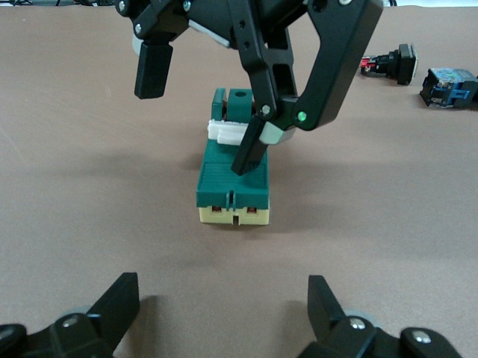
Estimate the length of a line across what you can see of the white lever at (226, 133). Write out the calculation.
Actual span ≈ 1.5 cm
Opposite edges: (225, 144), (228, 121)
Apparent span = sqrt((228 - 225)^2 + (144 - 121)^2) = 23 px
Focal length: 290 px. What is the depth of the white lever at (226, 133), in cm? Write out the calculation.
Depth = focal length * actual span / apparent span = 290 * 1.5 / 23 = 18.9 cm
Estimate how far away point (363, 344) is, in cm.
9.4
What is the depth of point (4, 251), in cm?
16.9
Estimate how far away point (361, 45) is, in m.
0.126
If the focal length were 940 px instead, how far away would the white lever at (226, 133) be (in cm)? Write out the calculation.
Depth = focal length * actual span / apparent span = 940 * 1.5 / 23 = 61.3 cm
